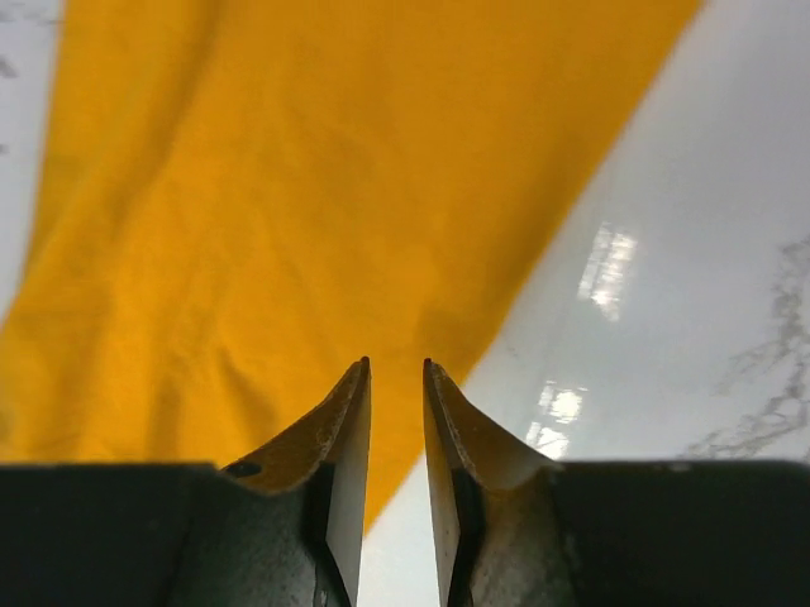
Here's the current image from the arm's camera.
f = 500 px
[request] Say how far the tool tip is from the yellow cloth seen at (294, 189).
[reply] 0.076 m.
